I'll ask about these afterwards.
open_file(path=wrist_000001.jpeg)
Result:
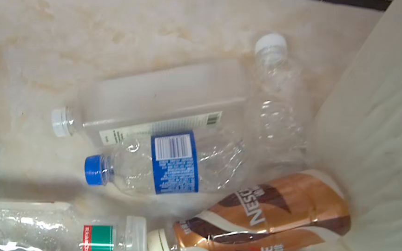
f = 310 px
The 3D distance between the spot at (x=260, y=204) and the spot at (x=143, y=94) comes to 14.8 centimetres.
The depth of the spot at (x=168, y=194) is 33.8 centimetres.
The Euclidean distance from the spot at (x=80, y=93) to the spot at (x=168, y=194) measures 16.5 centimetres.
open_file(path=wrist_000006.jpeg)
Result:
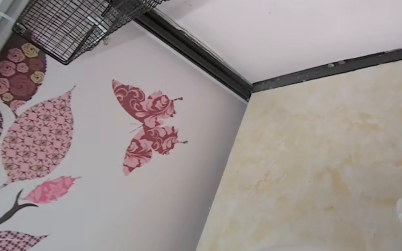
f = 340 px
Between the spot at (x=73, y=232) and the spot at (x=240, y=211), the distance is 29.3 centimetres.
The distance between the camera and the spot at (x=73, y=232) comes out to 68.2 centimetres.
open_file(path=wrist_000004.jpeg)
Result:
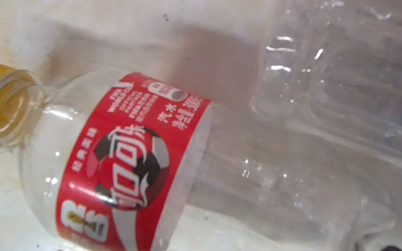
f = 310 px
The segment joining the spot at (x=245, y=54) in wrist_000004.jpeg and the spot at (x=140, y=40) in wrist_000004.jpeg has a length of 5.2 centimetres.
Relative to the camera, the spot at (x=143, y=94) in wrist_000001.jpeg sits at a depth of 32.6 centimetres.
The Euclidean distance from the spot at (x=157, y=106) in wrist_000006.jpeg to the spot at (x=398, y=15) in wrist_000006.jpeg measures 50.7 centimetres.
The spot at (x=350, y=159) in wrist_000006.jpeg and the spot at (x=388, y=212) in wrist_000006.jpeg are 10.6 centimetres apart.
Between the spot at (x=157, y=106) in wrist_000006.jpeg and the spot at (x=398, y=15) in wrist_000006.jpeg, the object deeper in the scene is the spot at (x=157, y=106) in wrist_000006.jpeg.
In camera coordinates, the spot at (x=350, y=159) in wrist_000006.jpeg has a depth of 47.4 centimetres.
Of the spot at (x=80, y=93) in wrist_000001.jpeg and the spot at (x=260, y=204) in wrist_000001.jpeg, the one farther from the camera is the spot at (x=80, y=93) in wrist_000001.jpeg.
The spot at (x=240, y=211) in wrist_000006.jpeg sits 64.4 centimetres from the camera.
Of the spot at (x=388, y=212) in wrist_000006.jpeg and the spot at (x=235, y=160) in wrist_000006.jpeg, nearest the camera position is the spot at (x=388, y=212) in wrist_000006.jpeg.
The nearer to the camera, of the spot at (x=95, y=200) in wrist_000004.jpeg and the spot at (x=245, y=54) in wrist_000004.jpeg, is the spot at (x=95, y=200) in wrist_000004.jpeg.
